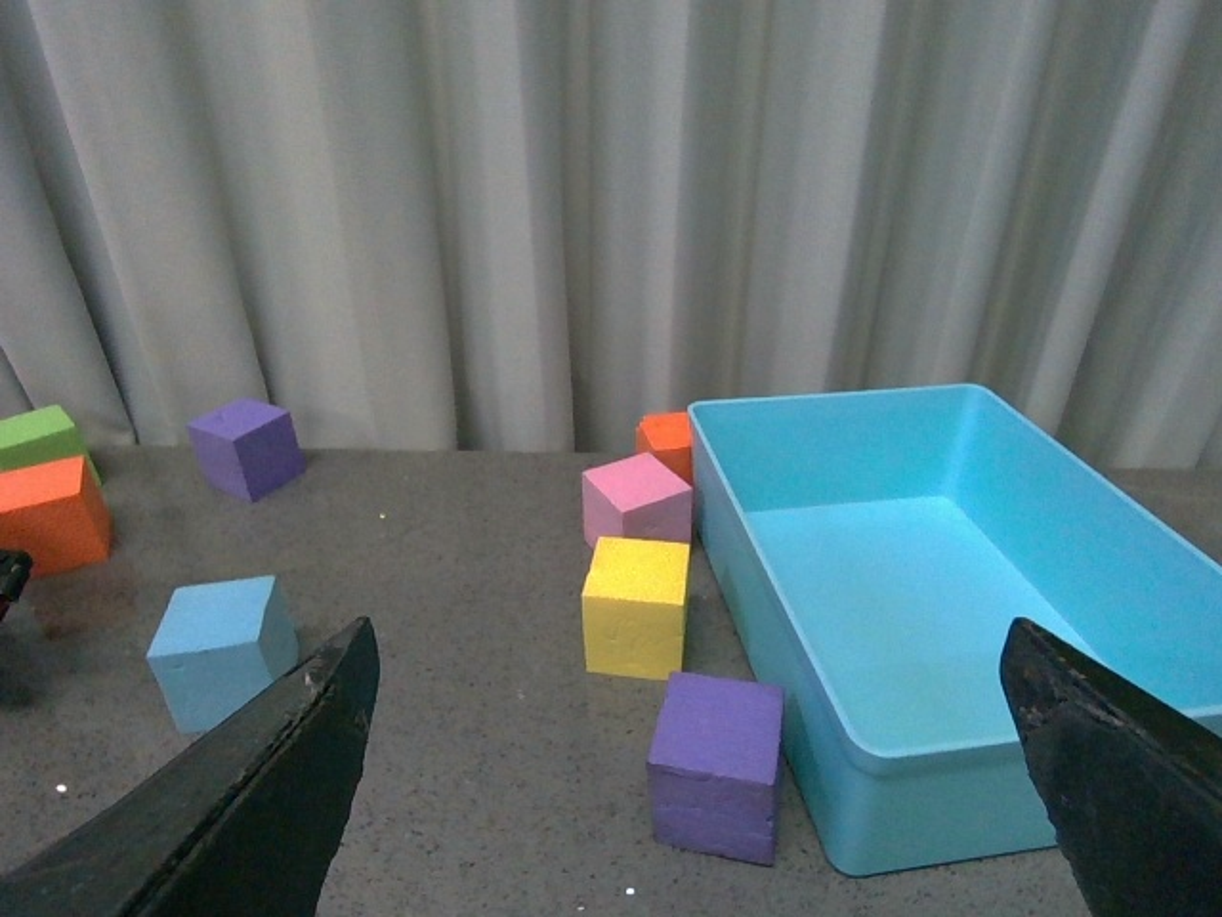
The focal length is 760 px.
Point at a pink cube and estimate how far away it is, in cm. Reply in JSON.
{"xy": [634, 497], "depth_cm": 52.7}
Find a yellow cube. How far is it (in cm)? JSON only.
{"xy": [634, 597], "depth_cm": 42.9}
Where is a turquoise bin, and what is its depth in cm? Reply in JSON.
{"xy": [884, 526], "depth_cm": 60.3}
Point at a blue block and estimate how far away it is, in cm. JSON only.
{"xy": [226, 639], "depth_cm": 40.8}
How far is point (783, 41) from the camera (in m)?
0.588
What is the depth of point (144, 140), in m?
0.568
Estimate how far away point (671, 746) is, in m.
0.347
